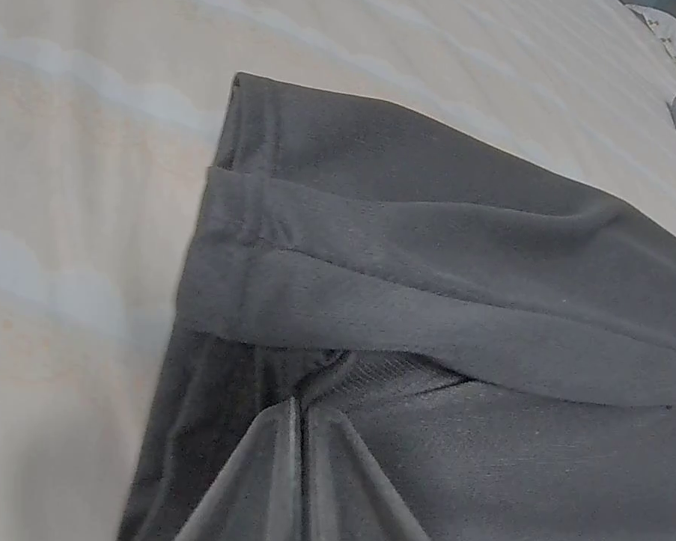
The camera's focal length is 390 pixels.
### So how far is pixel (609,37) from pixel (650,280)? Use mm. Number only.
559

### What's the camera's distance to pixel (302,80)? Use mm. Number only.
156

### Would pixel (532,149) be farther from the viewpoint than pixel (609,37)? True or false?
False.

